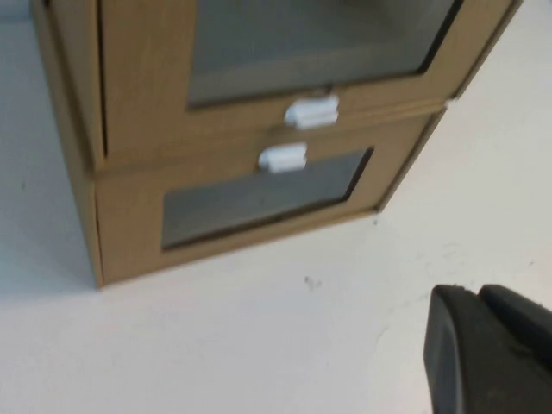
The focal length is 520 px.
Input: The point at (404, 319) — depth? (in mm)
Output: 352 mm
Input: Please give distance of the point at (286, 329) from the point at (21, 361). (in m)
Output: 0.154 m
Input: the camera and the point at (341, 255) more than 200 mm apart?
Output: Yes
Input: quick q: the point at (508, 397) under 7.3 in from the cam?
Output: Yes
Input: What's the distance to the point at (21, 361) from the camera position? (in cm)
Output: 29.2 cm
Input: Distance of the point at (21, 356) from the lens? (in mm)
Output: 294 mm
